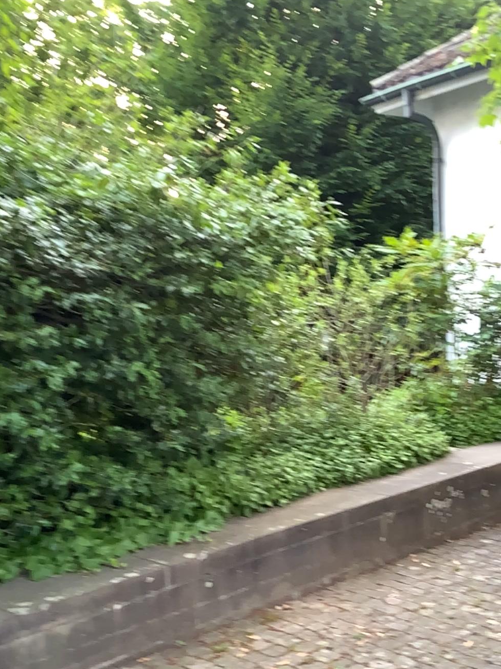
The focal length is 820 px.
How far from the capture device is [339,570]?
442 cm

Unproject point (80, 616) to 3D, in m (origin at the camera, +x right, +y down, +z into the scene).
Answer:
(-0.69, 1.15, 3.31)

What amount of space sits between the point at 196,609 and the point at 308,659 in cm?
60

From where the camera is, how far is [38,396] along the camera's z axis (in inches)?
140

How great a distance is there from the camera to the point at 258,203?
3.93 meters

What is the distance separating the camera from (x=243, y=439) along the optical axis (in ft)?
14.5

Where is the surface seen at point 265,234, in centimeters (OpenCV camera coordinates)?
(8, -49, 405)

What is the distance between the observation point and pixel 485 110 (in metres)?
4.61

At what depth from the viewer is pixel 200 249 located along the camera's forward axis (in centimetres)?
388

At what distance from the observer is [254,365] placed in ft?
14.2

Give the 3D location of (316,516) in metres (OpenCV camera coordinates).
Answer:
(0.35, 0.96, 4.31)

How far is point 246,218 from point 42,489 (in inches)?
61.5

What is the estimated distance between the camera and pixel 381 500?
4.62 metres

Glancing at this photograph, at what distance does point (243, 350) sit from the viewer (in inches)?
165
